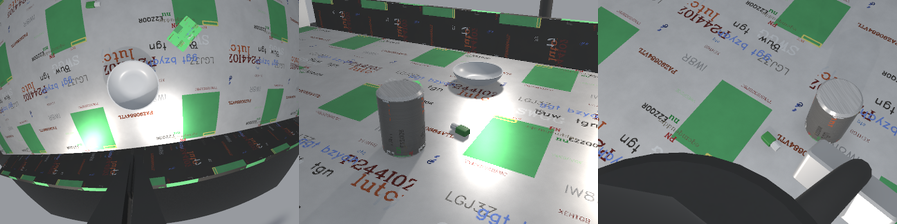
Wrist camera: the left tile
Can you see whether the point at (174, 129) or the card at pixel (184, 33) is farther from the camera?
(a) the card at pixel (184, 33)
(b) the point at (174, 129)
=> (b) the point at (174, 129)
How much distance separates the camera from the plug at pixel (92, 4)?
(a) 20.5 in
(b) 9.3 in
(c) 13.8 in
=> (b) 9.3 in
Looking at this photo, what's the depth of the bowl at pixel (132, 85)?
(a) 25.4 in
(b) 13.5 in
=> (b) 13.5 in
